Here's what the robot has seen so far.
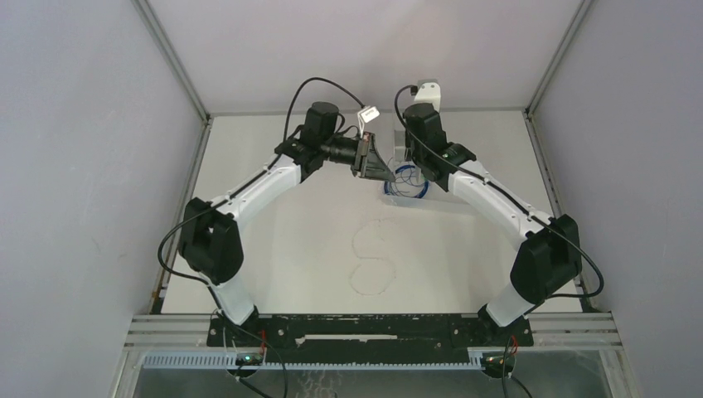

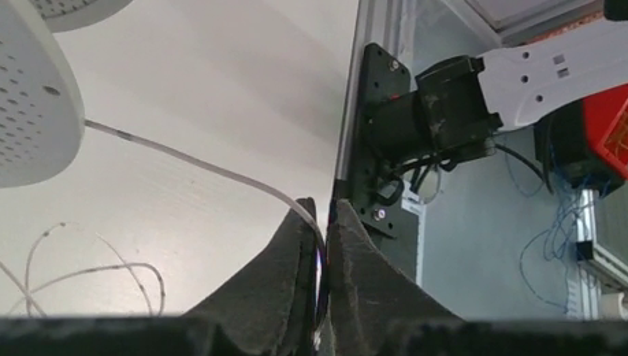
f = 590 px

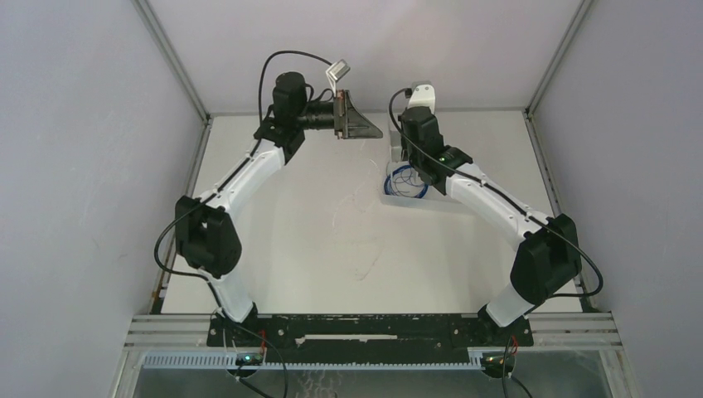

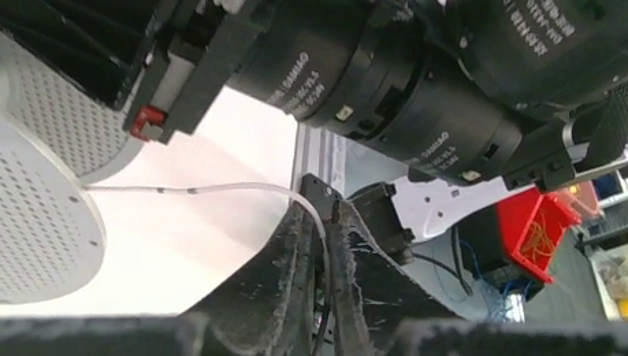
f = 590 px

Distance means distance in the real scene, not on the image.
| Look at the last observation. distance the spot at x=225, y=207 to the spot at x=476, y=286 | 51.9 centimeters. |
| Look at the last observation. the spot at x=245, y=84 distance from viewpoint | 19.2 centimeters. |
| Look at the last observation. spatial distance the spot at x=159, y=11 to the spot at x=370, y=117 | 7.7 centimeters. |
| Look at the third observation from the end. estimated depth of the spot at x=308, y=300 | 8.8 centimeters. |
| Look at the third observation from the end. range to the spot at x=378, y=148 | 56.0 centimeters. |
